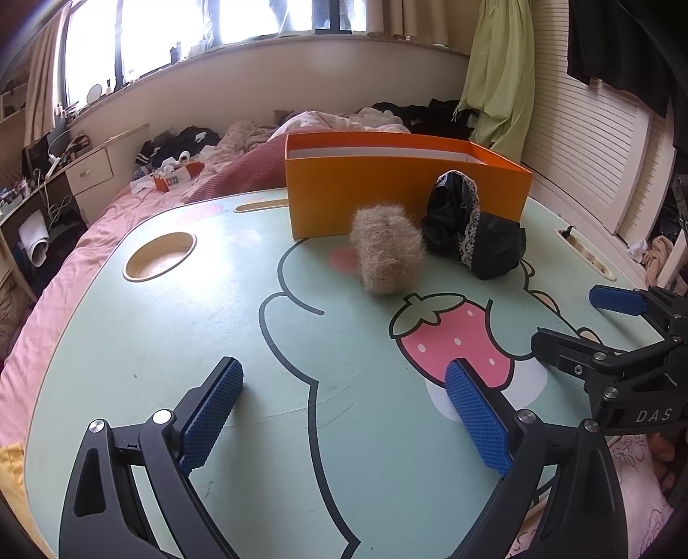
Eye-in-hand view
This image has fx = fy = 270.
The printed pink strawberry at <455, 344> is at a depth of 13.3 cm.
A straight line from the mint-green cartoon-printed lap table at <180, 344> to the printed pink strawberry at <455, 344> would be 15.5 cm long.
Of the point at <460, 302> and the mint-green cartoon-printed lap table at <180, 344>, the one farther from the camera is the point at <460, 302>.
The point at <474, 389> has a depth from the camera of 8.3 cm.
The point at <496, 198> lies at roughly 21.4 cm from the camera.
